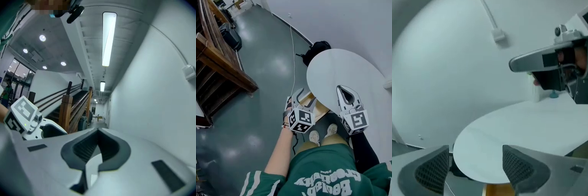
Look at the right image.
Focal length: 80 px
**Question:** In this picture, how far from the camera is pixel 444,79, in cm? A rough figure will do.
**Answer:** Around 82 cm.

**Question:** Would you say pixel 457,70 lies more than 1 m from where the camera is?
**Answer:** Nope

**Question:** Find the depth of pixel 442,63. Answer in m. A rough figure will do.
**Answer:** Roughly 0.77 m.

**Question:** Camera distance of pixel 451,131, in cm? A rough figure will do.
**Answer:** It's about 101 cm away.

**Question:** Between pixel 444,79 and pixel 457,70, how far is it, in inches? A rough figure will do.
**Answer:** Looks like 7 in.

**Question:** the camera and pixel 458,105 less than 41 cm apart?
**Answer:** Nope

